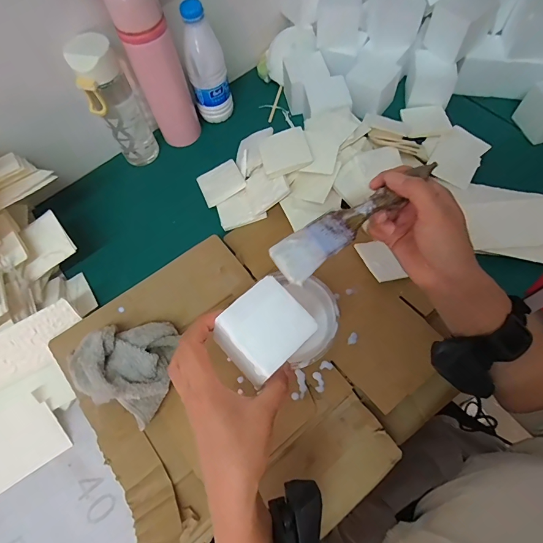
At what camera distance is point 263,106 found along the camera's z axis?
0.63 m

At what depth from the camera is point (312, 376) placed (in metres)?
0.43

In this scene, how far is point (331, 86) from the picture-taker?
1.832ft

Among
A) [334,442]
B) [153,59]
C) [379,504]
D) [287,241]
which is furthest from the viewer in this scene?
[153,59]

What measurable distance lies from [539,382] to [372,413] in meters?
0.17

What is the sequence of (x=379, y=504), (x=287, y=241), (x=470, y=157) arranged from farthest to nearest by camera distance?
1. (x=470, y=157)
2. (x=379, y=504)
3. (x=287, y=241)

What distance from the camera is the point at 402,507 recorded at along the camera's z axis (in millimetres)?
421

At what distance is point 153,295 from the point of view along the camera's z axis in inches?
18.79

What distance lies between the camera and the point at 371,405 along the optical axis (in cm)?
41.4

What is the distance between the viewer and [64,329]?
0.45 metres

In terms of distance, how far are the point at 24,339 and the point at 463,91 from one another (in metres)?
0.79

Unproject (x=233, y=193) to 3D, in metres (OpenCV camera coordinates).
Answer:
(-0.059, -0.120, 0.554)

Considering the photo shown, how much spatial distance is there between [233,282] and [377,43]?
18.12 inches

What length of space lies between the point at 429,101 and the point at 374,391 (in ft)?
1.56

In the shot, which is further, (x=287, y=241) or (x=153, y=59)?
(x=153, y=59)

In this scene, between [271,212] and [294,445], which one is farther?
[271,212]

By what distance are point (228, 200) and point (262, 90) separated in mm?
242

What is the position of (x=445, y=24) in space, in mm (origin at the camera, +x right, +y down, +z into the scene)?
(257, -364, 530)

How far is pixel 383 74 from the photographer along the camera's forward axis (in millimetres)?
575

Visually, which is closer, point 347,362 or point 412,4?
point 347,362

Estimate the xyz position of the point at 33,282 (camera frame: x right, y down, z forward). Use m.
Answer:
(-0.316, 0.014, 0.476)

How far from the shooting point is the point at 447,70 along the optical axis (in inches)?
21.98

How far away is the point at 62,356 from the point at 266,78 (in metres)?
0.56
